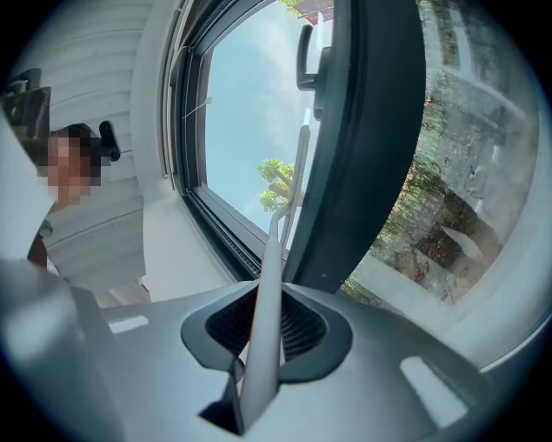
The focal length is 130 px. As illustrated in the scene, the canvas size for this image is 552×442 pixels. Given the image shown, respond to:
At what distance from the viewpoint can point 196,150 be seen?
0.603 meters

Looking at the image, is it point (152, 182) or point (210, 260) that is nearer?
point (210, 260)

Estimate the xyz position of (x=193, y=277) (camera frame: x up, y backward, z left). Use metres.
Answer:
(-0.168, -0.333, 0.243)

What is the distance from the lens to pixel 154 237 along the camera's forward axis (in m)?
0.417

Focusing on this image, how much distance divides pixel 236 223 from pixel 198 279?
22.6 centimetres

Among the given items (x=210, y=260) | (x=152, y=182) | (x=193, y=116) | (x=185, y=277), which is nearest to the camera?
(x=185, y=277)

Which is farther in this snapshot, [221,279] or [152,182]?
[152,182]

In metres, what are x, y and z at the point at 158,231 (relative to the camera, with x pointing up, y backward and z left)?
(-0.050, -0.450, 0.505)

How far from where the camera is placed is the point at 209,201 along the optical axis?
1.890 feet

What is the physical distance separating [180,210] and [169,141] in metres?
0.440

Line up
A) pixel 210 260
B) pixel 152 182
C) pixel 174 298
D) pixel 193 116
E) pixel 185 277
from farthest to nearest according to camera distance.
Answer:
pixel 152 182 → pixel 193 116 → pixel 210 260 → pixel 185 277 → pixel 174 298

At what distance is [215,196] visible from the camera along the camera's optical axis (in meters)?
0.643

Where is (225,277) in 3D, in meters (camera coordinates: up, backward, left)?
(-0.168, -0.359, 0.149)

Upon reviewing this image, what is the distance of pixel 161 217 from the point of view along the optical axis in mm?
530

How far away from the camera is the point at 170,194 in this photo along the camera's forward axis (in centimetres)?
74.9

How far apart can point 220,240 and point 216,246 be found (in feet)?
0.081

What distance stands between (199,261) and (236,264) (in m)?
0.132

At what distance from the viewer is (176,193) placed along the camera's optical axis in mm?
769

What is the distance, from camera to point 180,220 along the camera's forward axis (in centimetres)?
54.3

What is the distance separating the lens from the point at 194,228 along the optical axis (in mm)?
517

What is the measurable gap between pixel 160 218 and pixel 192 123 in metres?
0.508

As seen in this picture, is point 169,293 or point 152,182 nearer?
point 169,293

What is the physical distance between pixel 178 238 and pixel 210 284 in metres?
0.261
